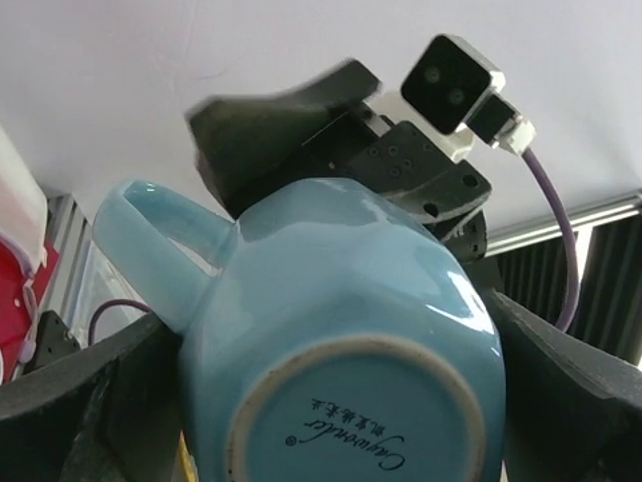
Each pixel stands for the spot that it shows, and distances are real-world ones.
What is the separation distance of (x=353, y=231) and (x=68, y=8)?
1.964 feet

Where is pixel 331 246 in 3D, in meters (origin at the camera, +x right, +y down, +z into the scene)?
(0.002, 0.001, 0.109)

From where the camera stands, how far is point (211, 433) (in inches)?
3.74

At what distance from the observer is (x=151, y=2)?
1.938 ft

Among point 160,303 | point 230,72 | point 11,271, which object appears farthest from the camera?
point 230,72

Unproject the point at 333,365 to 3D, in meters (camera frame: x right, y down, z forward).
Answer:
(0.002, 0.022, 0.092)

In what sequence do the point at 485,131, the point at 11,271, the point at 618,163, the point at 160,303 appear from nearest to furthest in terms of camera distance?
the point at 160,303 < the point at 485,131 < the point at 11,271 < the point at 618,163

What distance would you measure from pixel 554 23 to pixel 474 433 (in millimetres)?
739

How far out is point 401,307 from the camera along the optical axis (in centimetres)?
9.4

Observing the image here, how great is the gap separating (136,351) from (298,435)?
3.7 centimetres

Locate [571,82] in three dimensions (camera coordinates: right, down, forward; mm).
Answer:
(371, -235, 751)

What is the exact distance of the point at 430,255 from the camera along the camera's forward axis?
0.372 feet

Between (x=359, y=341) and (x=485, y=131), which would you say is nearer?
(x=359, y=341)

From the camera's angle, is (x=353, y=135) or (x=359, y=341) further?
(x=353, y=135)

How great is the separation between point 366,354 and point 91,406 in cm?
4.7

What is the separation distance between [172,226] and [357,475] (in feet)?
0.257

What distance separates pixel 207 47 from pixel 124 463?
60.6 cm

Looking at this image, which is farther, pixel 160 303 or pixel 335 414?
pixel 160 303

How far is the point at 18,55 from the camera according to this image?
1.968 feet

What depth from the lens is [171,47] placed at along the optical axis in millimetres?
625

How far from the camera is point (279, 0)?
24.11 inches

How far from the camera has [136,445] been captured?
0.346ft

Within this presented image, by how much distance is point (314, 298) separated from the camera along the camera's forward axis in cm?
9.5
